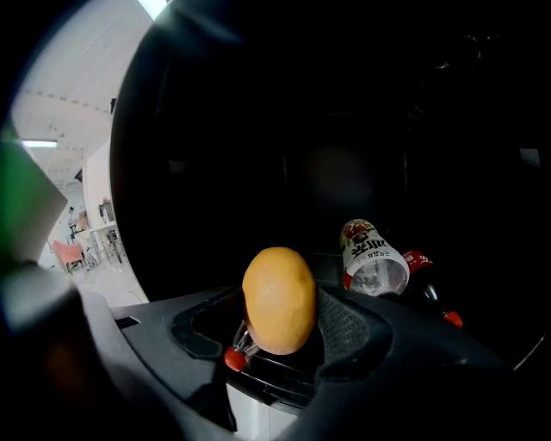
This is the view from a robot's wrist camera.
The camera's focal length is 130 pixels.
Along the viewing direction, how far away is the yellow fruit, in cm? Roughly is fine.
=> 8
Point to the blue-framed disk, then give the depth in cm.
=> Not in this picture.
